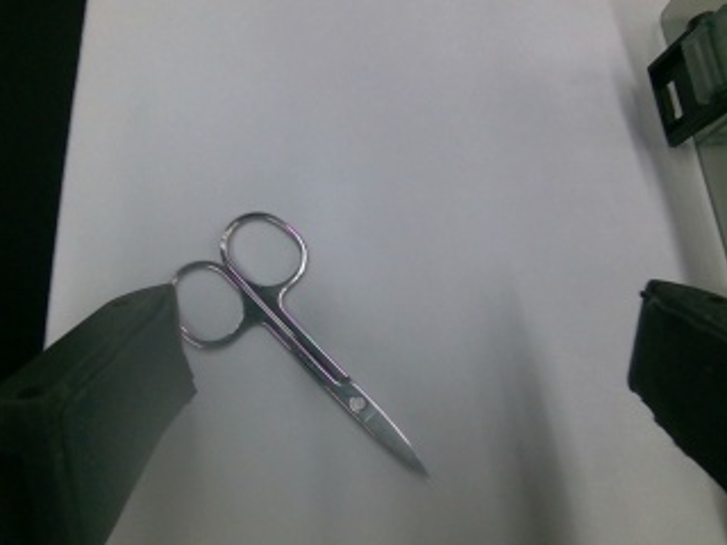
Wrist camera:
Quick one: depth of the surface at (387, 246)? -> around 142 mm
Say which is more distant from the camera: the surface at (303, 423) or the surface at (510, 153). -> the surface at (510, 153)
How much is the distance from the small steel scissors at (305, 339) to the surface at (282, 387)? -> around 14 mm
